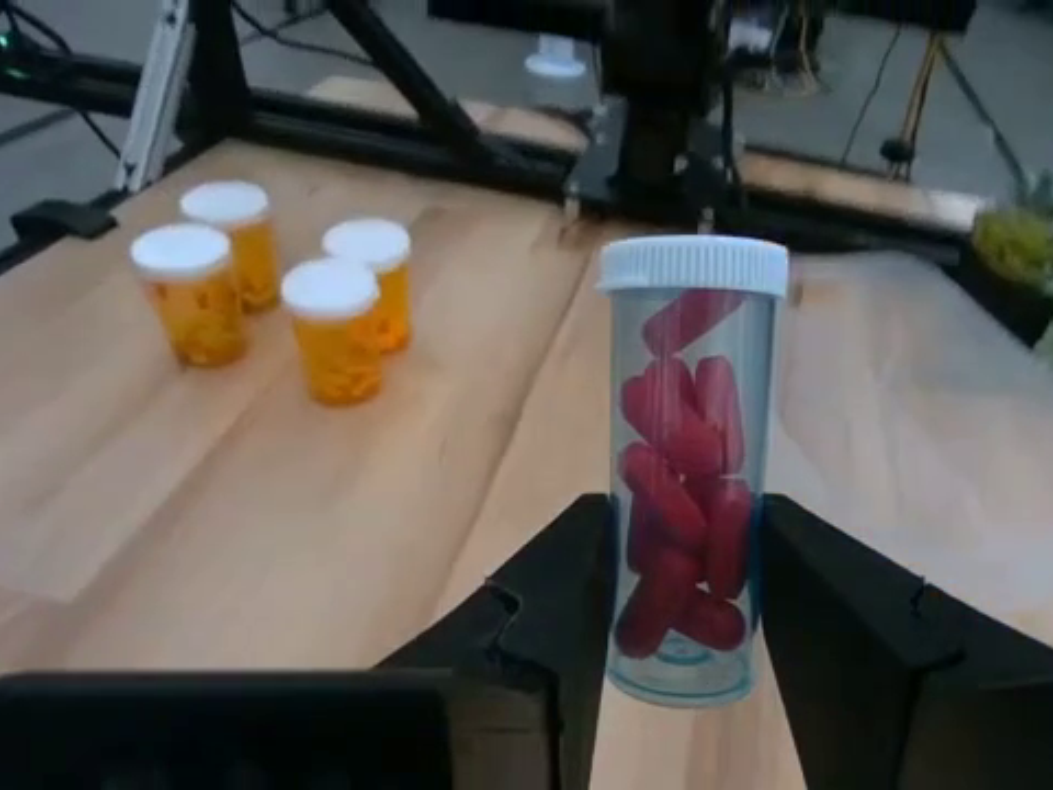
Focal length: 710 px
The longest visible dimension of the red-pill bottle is 6.3 cm.
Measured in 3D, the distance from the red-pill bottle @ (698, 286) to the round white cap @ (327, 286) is 30.1 cm.
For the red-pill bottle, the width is 2.1 cm.
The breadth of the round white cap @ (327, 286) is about 4.5 cm.
